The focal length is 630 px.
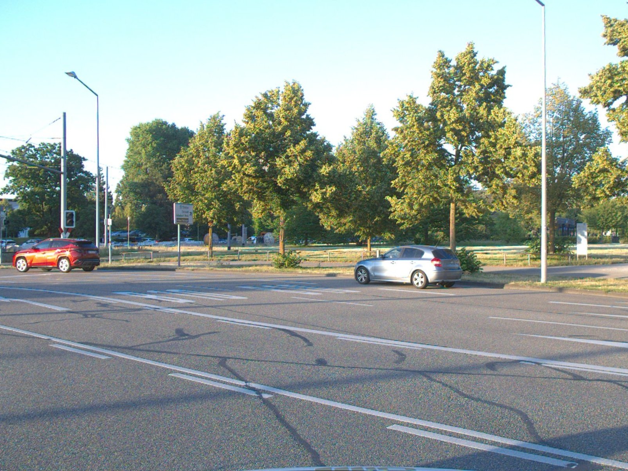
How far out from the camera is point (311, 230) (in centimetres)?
7783

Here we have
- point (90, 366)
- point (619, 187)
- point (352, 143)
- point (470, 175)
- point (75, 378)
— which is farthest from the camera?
point (352, 143)

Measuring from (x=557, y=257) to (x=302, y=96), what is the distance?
1560 centimetres

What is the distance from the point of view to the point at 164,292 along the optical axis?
1886 cm

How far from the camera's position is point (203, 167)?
43.8 metres

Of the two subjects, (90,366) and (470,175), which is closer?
(90,366)

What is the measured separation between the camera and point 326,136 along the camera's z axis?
33.5 meters

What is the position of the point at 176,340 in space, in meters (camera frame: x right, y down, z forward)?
(-2.07, 1.51, 9.63)

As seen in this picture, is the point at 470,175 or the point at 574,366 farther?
the point at 470,175

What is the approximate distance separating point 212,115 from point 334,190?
58.1 feet

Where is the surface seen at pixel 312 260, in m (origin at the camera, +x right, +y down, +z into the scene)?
(-0.10, 1.51, 40.04)

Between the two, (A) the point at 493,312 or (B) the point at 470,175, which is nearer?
(A) the point at 493,312

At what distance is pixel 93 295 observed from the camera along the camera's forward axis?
1760 cm

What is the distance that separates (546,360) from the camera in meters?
8.29

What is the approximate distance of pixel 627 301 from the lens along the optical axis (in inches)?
666

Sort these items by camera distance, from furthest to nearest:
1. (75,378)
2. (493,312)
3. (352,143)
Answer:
(352,143), (493,312), (75,378)

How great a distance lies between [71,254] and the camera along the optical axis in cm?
3142

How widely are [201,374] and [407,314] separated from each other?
6.99 meters

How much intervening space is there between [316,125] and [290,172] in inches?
168

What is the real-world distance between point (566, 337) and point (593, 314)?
392 centimetres

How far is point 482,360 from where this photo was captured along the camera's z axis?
8292 mm

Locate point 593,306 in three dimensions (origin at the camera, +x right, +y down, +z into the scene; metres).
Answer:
(6.88, 1.67, 15.43)

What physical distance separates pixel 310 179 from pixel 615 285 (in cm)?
1633
